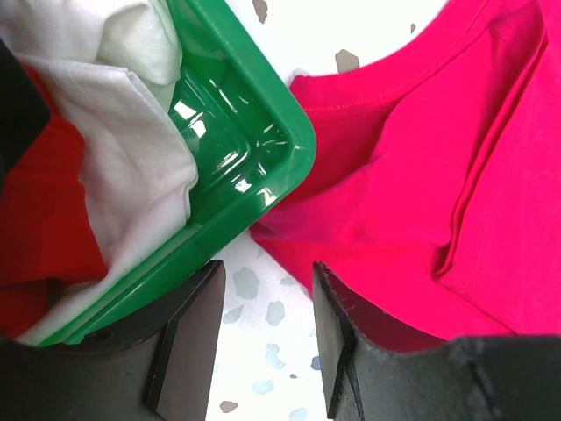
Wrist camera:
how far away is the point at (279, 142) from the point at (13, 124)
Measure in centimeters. about 8.5 cm
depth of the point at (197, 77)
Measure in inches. about 6.6 in
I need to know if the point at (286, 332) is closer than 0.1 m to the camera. no
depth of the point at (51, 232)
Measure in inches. about 4.4 in
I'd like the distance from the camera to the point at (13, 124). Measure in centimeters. about 8.6 cm
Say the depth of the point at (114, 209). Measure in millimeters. about 154 mm
